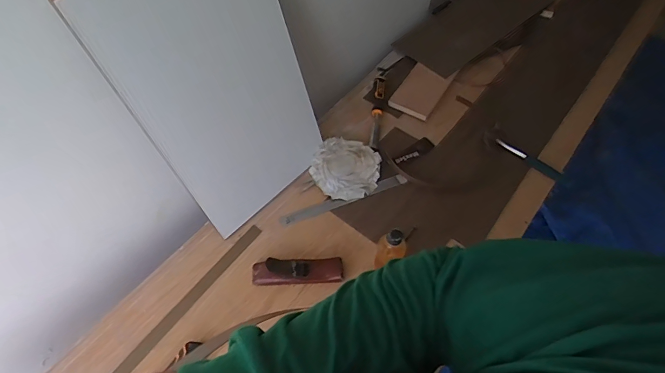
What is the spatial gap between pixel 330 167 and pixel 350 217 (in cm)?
14.2

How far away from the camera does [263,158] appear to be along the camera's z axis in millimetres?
951

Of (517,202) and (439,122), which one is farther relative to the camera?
(439,122)

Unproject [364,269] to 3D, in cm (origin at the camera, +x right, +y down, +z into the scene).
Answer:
(7.2, 18.5, 87.5)

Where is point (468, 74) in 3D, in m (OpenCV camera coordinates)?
(0.419, -0.343, 1.227)

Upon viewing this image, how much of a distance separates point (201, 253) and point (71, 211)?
0.348m

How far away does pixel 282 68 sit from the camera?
0.880m

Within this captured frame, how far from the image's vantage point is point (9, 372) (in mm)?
1003

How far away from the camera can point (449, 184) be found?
1024mm

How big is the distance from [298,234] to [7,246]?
0.684 metres

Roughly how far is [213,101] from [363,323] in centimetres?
66.6

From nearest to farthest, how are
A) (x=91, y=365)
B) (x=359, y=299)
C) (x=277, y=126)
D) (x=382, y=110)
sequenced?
(x=359, y=299), (x=91, y=365), (x=277, y=126), (x=382, y=110)

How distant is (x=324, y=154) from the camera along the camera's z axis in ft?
3.353

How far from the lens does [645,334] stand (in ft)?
0.627

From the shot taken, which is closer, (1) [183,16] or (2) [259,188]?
(1) [183,16]

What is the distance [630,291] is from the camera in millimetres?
220

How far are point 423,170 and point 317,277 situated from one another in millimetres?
398

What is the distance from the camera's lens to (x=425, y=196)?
1004 millimetres

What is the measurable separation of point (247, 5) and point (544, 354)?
2.551ft

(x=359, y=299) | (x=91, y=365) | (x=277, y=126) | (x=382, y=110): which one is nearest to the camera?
(x=359, y=299)

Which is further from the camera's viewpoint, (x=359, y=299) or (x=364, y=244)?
(x=364, y=244)

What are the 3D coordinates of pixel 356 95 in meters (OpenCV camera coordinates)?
(0.072, -0.272, 1.199)

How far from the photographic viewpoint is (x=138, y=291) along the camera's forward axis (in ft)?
2.783
